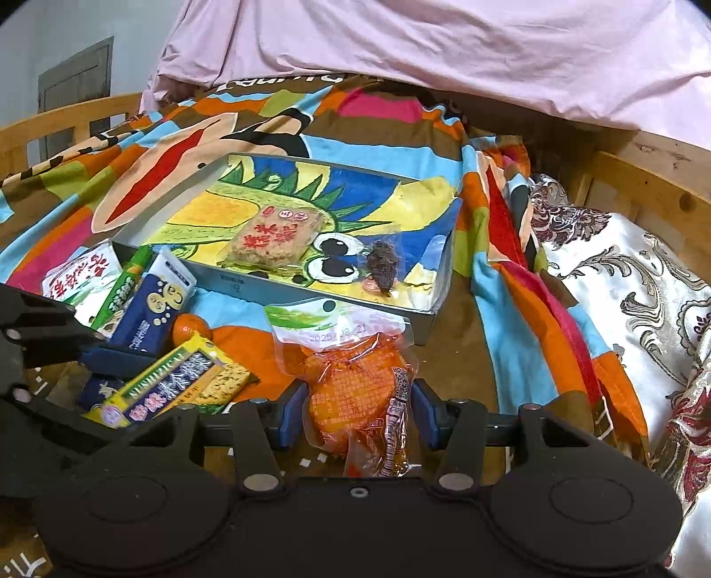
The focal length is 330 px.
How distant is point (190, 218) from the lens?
0.38m

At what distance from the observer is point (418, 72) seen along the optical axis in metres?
0.50

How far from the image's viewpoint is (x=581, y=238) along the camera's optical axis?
328mm

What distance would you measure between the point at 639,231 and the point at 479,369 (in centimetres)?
25.2

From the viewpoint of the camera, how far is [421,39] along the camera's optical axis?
47.9 cm

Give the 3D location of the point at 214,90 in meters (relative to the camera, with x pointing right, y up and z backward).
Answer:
(-0.331, 0.492, -0.590)

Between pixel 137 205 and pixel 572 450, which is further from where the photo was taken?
pixel 137 205

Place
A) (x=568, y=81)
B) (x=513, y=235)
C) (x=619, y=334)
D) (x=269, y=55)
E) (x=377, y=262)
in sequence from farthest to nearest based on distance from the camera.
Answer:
(x=269, y=55) > (x=568, y=81) > (x=513, y=235) > (x=377, y=262) > (x=619, y=334)

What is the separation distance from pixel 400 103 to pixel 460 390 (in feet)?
1.73

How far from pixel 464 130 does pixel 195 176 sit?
0.44 metres

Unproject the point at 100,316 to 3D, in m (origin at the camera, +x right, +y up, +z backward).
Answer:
(-0.205, -0.008, -0.205)

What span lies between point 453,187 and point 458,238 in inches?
4.01

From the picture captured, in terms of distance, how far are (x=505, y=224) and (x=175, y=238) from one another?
399mm

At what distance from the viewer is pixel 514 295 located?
0.789 feet

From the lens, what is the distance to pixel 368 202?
421 mm

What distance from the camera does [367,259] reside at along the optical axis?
325 millimetres

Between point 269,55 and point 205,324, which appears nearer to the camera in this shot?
point 205,324

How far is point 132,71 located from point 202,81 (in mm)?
704

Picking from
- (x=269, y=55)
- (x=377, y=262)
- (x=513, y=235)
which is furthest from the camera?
(x=269, y=55)

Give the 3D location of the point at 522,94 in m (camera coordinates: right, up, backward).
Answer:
(0.288, 0.372, -0.446)

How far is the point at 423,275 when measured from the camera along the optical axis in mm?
308

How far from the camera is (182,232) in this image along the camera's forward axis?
357mm

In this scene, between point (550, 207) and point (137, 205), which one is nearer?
point (137, 205)
